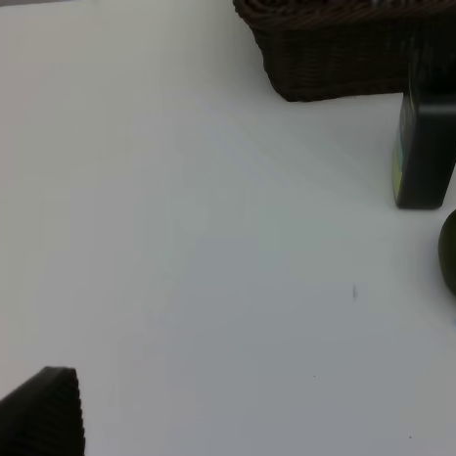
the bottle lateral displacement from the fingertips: 10.8cm to the right
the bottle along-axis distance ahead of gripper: 27.9cm
